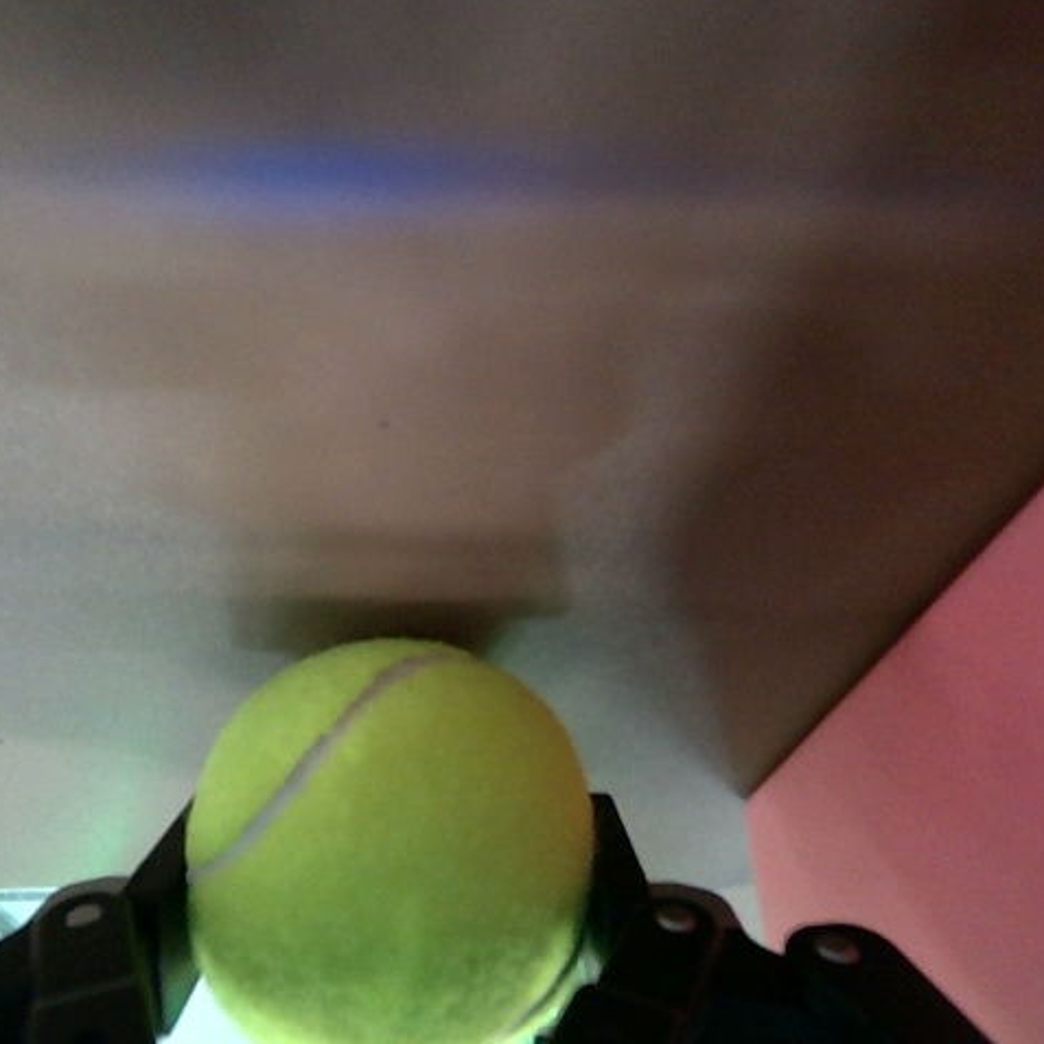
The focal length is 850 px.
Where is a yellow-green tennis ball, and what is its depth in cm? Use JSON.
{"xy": [388, 824], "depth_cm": 11.5}
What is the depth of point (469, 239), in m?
0.087
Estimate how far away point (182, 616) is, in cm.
13.8
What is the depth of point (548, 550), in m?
0.129
